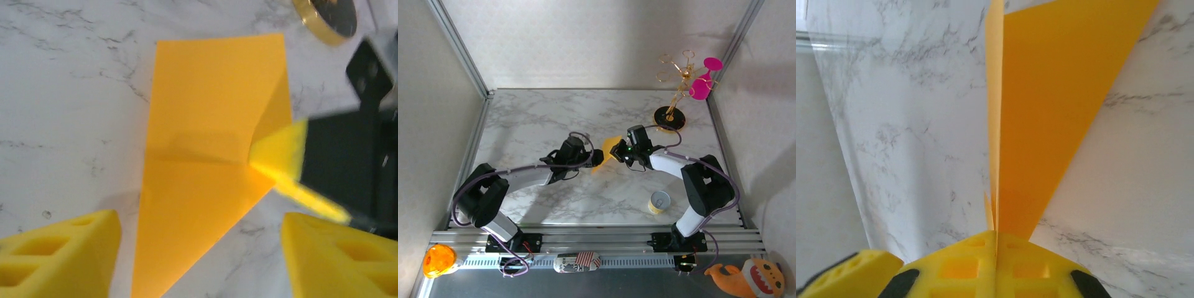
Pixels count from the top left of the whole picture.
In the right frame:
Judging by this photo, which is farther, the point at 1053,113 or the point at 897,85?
the point at 897,85

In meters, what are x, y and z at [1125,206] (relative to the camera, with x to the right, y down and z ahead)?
(0.062, 0.026, 0.116)

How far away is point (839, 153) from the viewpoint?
638 mm

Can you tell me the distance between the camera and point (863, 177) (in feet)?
1.562

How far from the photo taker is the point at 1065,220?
14.4 cm

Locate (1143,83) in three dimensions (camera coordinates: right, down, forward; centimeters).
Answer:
(6.1, -2.8, 9.9)

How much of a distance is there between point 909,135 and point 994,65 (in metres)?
0.163

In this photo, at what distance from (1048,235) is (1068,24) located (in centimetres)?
12.1

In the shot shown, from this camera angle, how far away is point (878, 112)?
0.338 meters

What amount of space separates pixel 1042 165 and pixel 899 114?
8.16 inches

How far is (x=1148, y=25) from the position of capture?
94 millimetres

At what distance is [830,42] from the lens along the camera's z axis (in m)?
0.443

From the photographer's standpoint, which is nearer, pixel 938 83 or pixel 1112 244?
pixel 1112 244

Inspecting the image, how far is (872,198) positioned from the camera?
464 mm

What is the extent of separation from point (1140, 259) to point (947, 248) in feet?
0.315

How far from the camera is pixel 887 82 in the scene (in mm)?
293

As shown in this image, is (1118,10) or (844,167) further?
(844,167)

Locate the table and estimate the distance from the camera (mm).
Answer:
(889,123), 316 mm
